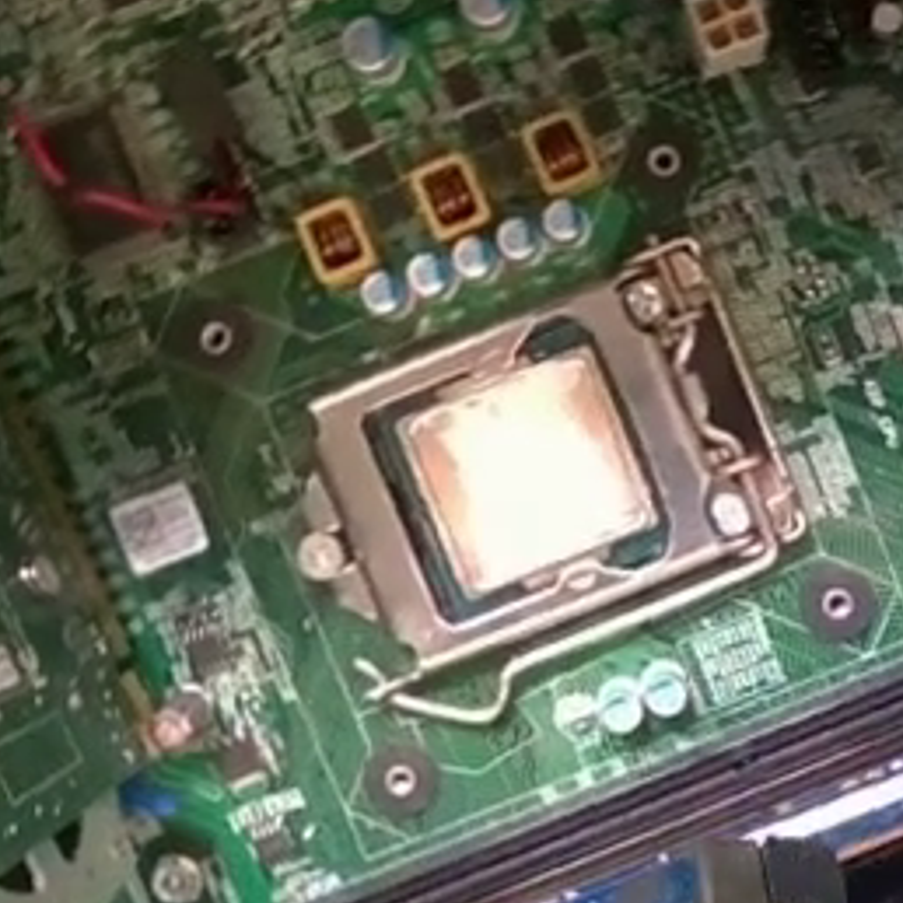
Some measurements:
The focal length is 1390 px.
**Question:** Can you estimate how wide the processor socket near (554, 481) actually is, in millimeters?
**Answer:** 50mm

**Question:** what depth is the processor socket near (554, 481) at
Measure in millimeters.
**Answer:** 213mm

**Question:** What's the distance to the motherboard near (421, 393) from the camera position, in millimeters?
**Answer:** 212mm

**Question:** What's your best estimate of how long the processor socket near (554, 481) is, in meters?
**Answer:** 0.073m

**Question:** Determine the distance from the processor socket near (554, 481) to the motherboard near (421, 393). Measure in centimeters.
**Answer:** 2.4cm

